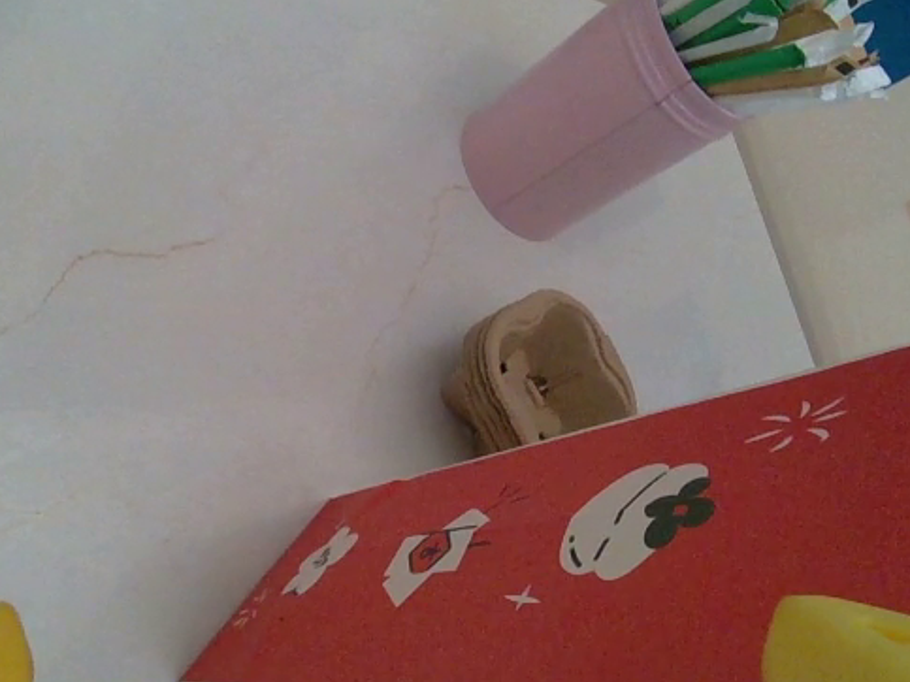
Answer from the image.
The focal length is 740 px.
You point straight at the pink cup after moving 5 inches right and 1 inch up.
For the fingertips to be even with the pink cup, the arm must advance 15 inches.
